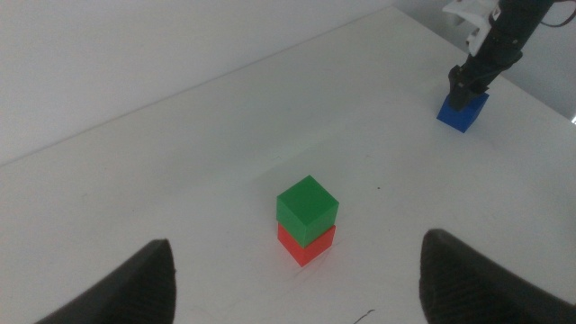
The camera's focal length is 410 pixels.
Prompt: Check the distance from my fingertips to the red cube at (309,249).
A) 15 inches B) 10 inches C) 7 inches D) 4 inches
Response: A

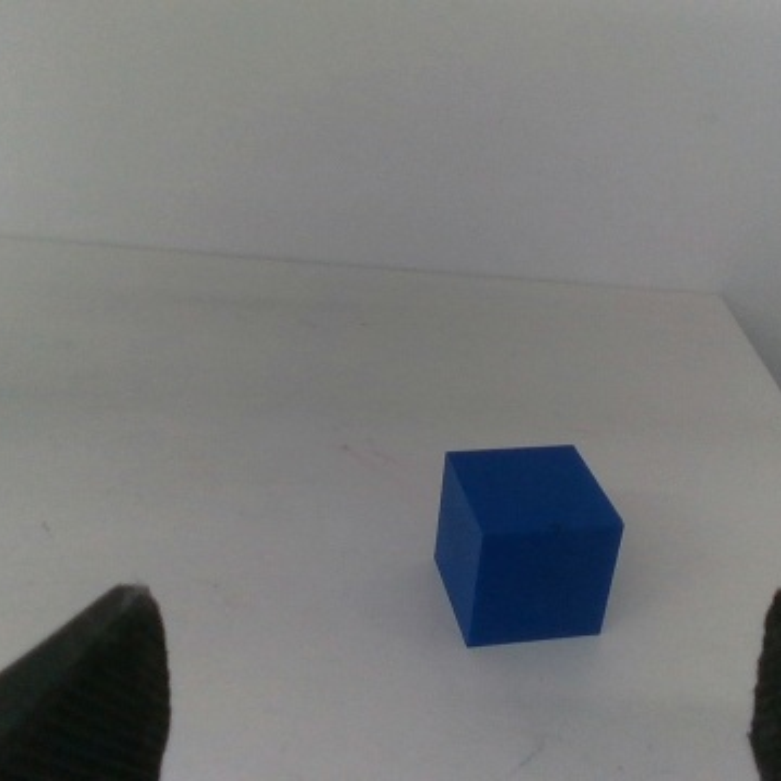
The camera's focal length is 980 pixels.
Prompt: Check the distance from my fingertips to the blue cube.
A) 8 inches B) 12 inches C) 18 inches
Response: A

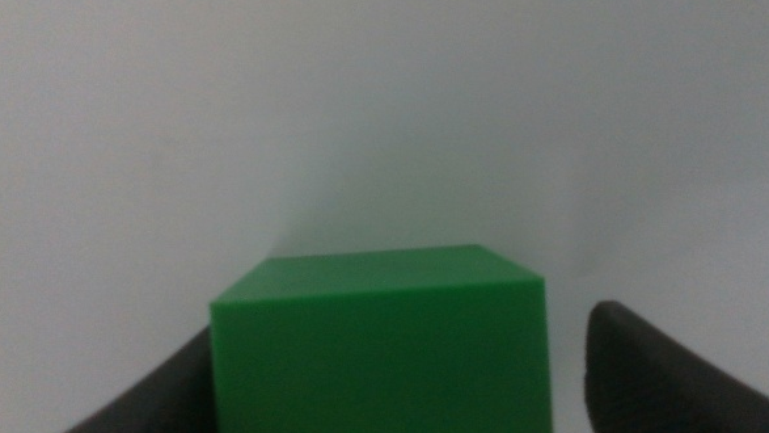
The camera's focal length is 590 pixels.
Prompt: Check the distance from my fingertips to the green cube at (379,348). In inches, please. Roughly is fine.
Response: 1 inch

